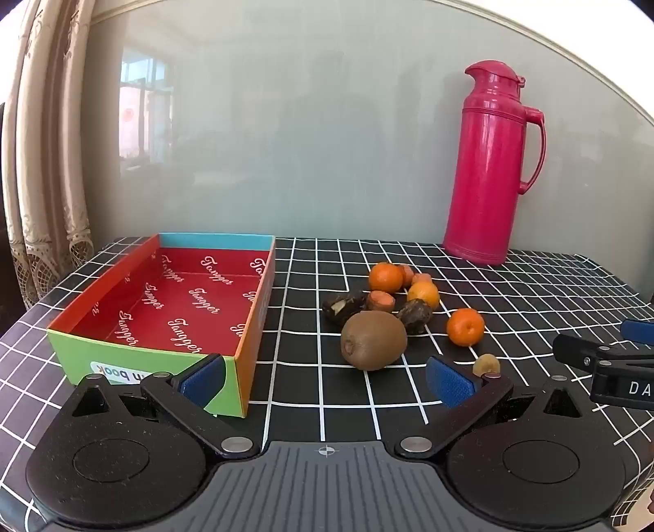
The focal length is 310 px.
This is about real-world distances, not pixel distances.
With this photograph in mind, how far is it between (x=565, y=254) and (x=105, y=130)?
3.824 feet

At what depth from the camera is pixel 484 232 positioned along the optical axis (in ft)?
1.640

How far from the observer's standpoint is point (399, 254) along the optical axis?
524 millimetres

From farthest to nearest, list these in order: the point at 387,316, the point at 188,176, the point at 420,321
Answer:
the point at 188,176, the point at 420,321, the point at 387,316

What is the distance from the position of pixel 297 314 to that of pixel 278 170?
0.337 metres

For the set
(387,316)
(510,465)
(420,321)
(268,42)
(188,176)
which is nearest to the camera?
(510,465)

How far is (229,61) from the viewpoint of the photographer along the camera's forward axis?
0.450m

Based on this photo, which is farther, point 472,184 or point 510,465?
point 472,184

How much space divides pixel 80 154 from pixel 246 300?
52.4cm

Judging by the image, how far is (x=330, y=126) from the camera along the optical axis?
1.711 feet

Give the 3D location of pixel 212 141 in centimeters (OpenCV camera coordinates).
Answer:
(-22.2, -27.2, 51.7)

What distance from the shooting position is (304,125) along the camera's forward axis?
0.519 m

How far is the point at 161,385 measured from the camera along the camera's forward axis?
81mm

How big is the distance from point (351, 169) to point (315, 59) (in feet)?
0.766

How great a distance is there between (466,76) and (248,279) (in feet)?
1.906

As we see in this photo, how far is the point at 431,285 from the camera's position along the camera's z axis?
33.5 centimetres

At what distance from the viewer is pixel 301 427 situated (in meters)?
0.198

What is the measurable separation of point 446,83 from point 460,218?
284 millimetres

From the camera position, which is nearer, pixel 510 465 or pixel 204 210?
pixel 510 465

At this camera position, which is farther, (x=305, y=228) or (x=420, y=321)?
(x=305, y=228)

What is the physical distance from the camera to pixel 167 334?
27.2 centimetres

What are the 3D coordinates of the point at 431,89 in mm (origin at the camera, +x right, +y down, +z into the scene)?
(207, -382, 490)

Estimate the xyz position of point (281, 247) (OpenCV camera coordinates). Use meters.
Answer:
(-0.078, -0.059, 0.518)
